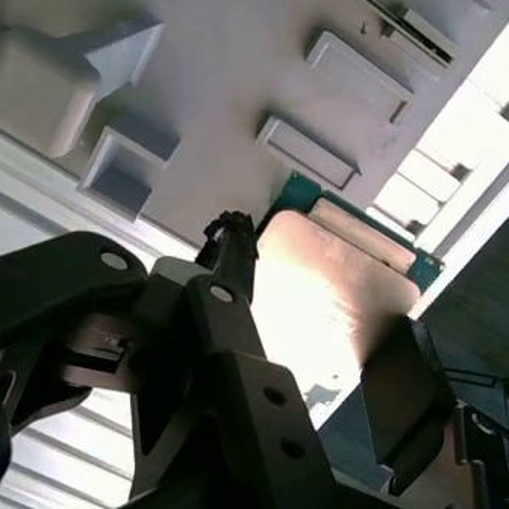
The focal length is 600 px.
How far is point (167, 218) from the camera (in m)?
0.35
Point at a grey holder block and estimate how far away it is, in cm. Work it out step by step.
Pixel: (334, 56)
Endpoints: (314, 45), (404, 110)
Apparent span = √((404 − 314)² + (110 − 45)²) = 111 px
True span ≈ 5.5 cm
Distance from the camera = focal length × true span ÷ apparent span = 600 × 5.5 ÷ 111 = 29.7 cm
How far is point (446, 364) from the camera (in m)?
1.40
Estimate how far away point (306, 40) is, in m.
0.30
